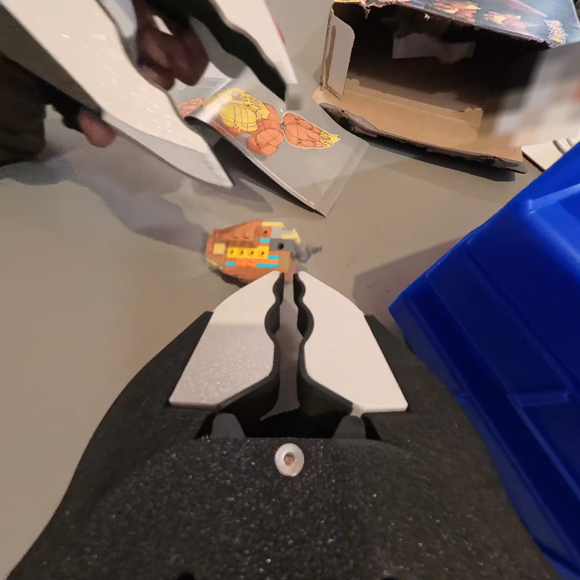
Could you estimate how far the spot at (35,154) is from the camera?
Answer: Around 21.9 centimeters
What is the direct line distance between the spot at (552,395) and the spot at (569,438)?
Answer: Around 1.7 centimeters
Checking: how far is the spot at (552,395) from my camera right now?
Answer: Around 8.8 centimeters
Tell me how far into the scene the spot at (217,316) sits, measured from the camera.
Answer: Around 9.3 centimeters
